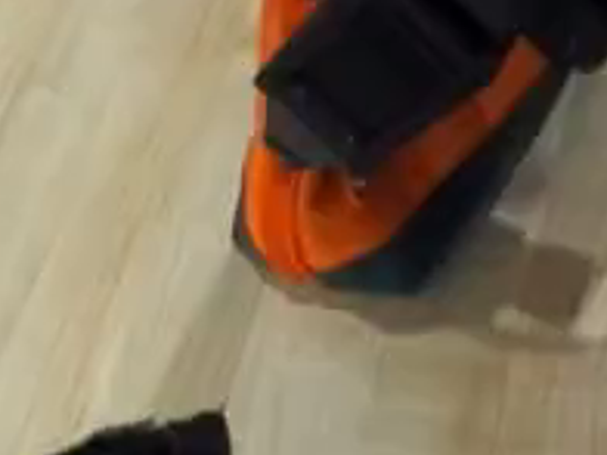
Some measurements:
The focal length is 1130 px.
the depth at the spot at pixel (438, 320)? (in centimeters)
approximately 39.1 cm
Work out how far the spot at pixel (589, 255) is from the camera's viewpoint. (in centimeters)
approximately 39.3 cm
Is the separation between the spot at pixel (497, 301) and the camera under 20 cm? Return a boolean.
false
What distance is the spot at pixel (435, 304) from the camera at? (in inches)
approximately 15.5 in
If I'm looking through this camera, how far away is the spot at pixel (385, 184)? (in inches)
approximately 14.2 in
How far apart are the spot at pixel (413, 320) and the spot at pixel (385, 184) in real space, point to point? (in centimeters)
approximately 5.7 cm
